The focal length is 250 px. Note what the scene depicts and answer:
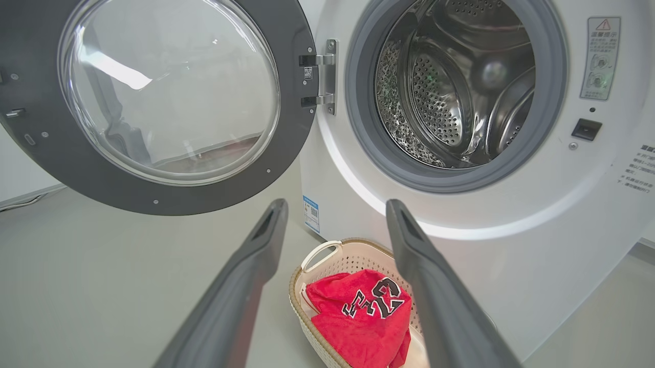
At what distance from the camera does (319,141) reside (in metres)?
0.560

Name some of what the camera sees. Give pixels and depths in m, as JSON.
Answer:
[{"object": "grey warning label", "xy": [599, 59], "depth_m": 0.234}]

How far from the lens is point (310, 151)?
59.7 cm

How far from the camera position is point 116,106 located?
0.333 meters

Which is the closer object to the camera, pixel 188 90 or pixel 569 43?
pixel 569 43

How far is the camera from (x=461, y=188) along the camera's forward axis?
0.390 meters

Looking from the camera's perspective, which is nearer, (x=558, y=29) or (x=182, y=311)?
(x=558, y=29)

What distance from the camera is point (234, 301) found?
66 millimetres

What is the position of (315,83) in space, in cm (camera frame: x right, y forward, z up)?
(-2.2, 47.2, 22.7)

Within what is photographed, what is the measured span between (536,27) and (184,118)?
18.49 inches

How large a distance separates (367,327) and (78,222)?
39.46 inches

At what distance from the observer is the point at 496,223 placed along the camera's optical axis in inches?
14.56

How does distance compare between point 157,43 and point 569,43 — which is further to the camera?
point 157,43

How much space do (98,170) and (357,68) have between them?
44.1cm

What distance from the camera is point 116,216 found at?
0.836 meters

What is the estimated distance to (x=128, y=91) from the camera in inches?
13.09

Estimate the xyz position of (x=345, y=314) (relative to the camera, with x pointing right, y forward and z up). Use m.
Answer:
(0.033, 0.464, -0.207)

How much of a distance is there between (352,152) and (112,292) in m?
0.674
